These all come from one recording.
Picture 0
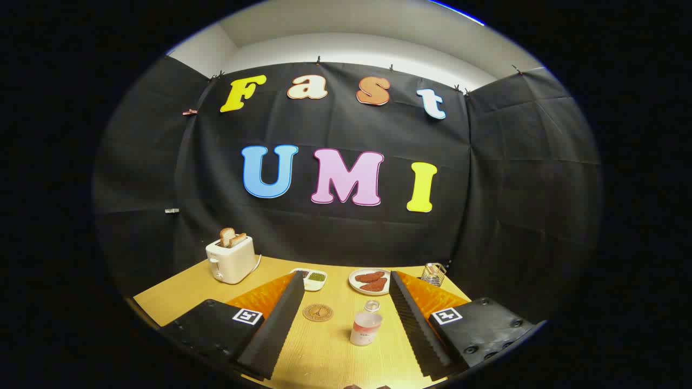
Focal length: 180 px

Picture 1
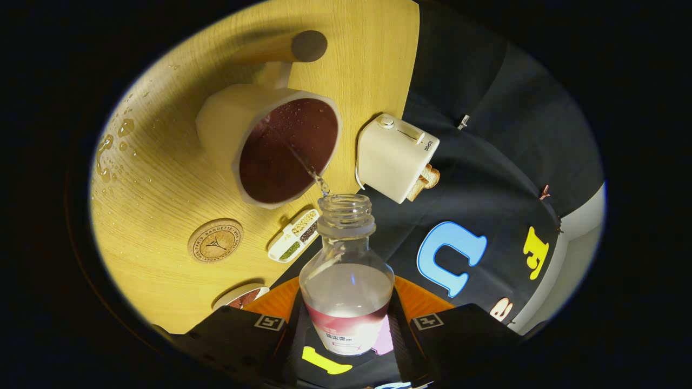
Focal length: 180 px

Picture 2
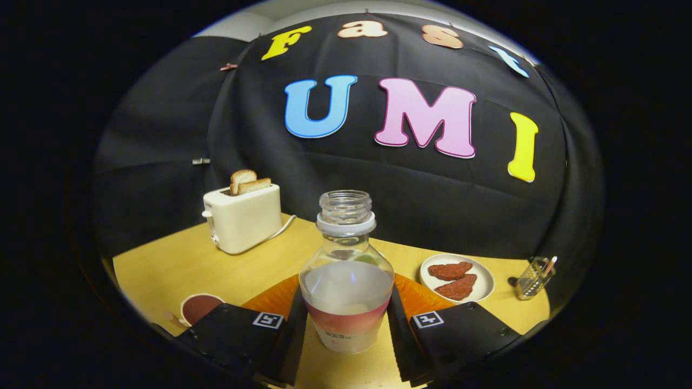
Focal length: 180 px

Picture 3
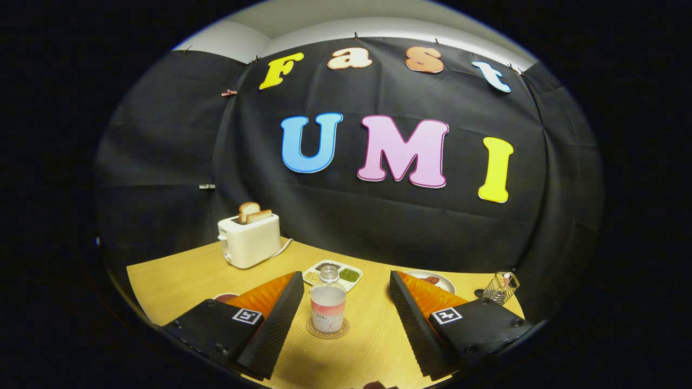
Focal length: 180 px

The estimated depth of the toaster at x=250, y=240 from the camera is 46.4 cm.
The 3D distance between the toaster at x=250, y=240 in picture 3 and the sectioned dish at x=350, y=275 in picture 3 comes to 33.0 cm.
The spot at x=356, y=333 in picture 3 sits 26.3 cm from the camera.
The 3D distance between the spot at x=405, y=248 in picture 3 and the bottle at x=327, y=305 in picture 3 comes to 52.4 cm.
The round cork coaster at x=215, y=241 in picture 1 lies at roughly 18.6 cm from the camera.
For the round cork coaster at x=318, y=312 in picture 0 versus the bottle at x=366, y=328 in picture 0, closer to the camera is the bottle.
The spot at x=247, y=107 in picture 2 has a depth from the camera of 65.0 cm.
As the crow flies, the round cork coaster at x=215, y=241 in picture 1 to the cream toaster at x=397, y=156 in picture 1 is 35.8 cm.
